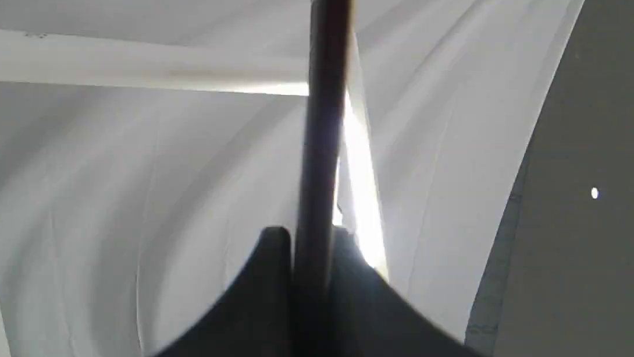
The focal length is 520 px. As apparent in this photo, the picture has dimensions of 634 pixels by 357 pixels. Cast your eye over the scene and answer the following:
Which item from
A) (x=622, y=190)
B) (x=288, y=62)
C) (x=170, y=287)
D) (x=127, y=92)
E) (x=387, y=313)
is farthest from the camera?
(x=622, y=190)

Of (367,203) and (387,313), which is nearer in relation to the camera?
(387,313)

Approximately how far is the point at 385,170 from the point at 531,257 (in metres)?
2.668

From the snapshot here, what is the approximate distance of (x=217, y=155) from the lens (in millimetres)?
1324

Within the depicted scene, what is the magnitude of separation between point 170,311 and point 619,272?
276.0cm

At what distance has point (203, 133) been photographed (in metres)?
1.298

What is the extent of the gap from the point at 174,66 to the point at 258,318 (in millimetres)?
261

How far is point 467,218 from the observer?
1494mm

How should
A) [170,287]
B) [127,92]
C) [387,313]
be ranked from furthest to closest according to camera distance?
[170,287]
[127,92]
[387,313]

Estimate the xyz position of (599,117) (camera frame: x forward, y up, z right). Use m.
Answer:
(3.083, 0.355, 1.615)

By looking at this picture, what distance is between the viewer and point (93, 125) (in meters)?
1.225

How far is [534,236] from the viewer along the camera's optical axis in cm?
362.6

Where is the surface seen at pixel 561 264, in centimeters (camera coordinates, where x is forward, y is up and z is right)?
(350.5, -53.9, 155.6)

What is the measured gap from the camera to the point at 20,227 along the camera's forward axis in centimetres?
133.7

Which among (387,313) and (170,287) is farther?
(170,287)

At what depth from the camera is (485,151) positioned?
1.405m

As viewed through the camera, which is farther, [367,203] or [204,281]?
[204,281]

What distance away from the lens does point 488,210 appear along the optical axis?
149.4 centimetres

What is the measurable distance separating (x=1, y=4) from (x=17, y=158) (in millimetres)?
368

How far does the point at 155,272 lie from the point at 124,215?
0.180m

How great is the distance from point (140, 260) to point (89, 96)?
47.7 centimetres

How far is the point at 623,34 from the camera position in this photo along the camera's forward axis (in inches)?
106.67

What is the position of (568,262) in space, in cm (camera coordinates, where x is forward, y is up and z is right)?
(346.2, -52.5, 158.4)
